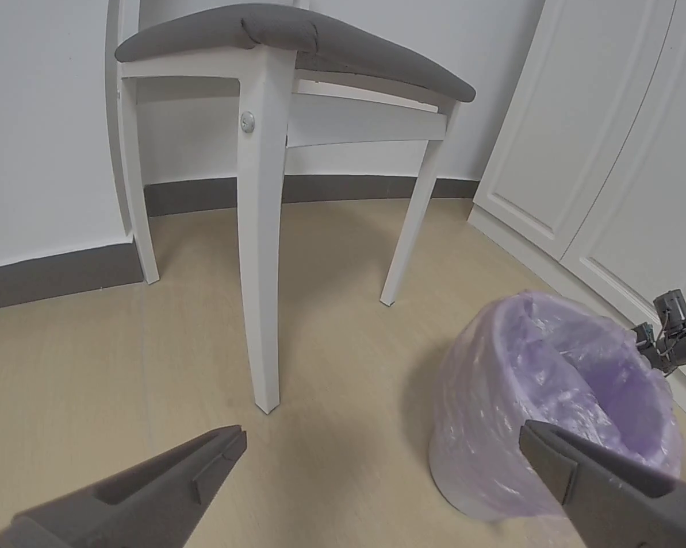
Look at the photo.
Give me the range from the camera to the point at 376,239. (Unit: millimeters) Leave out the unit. 844
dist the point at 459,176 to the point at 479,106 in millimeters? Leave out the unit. 313
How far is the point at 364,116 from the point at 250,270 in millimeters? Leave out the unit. 170
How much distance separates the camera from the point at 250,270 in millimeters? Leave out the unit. 252
